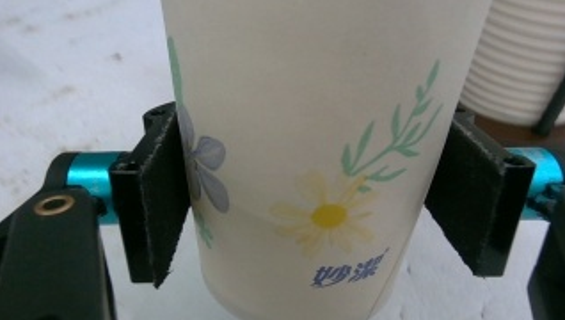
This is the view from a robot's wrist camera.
distance camera the paper cup at 315,114
Use cm.
Answer:
5.8 cm.
How far is the paper cup at 315,114 away from pixel 23,185? Use cm.
Answer:
19.9 cm.
What depth does the camera see pixel 23,185 at? Use cm.
Answer:
19.8 cm.
Which one is closer up, pixel 70,25 or pixel 512,290?
Answer:
Pixel 512,290.
Say the depth of pixel 480,299. Use cm.
Answer:
14.1 cm.
